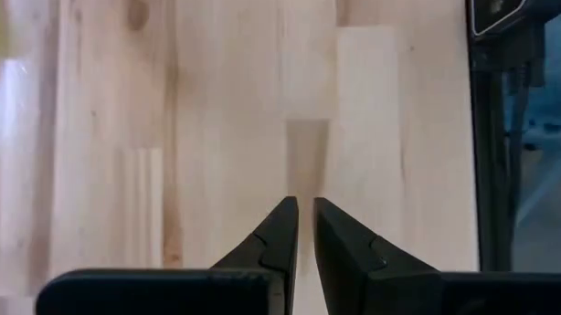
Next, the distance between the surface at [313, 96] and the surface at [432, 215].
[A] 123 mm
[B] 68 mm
A
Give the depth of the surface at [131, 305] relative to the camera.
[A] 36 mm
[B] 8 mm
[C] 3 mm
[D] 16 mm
A
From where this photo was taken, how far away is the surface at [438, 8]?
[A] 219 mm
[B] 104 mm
A
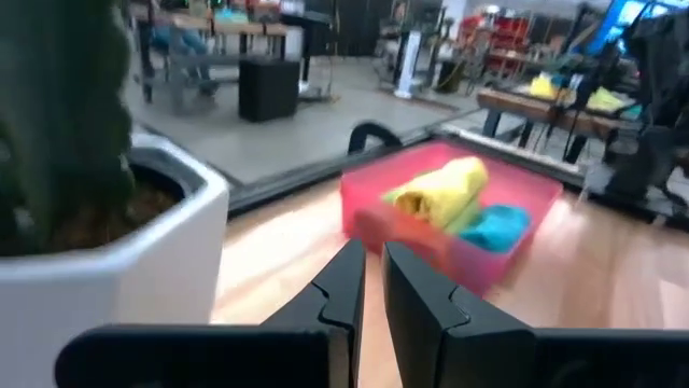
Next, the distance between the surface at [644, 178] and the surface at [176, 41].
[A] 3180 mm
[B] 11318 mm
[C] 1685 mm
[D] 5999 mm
A
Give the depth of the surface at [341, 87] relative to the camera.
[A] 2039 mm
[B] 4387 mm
B
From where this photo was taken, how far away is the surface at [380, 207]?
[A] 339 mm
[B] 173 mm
A
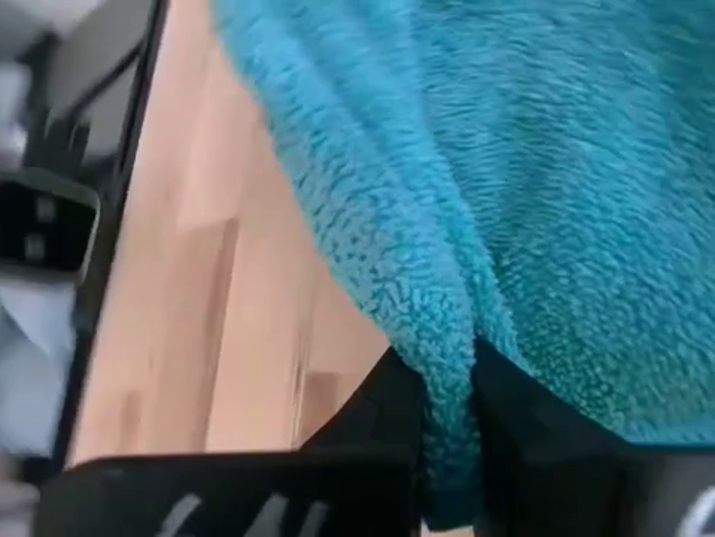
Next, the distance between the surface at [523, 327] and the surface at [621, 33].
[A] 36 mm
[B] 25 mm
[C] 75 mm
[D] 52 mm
C
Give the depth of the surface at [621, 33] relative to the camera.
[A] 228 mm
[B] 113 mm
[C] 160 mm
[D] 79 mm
B
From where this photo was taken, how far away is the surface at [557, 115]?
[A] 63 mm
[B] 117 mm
B
